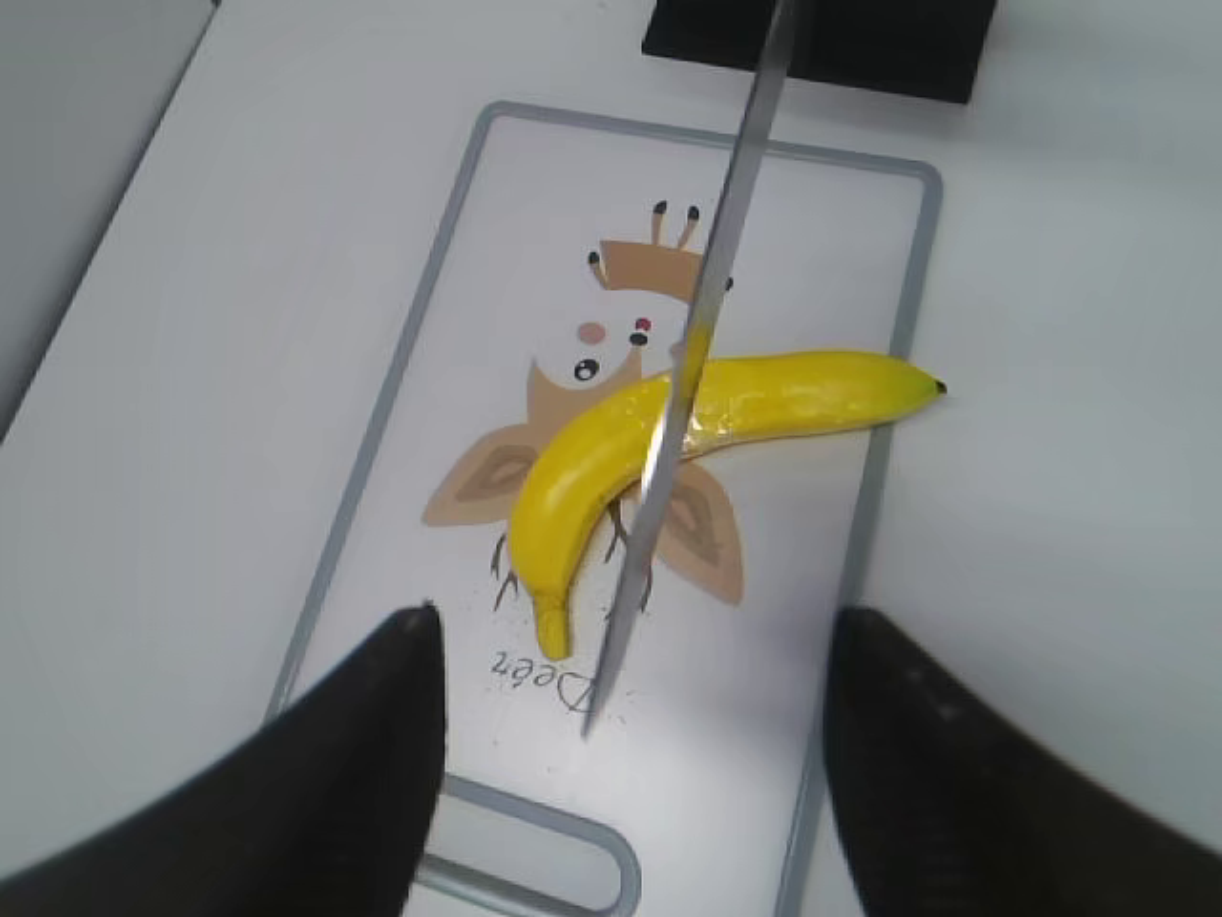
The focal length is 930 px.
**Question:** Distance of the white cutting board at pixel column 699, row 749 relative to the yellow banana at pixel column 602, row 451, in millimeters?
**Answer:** 121 mm.

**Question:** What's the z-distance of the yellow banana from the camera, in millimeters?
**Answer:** 369 mm.

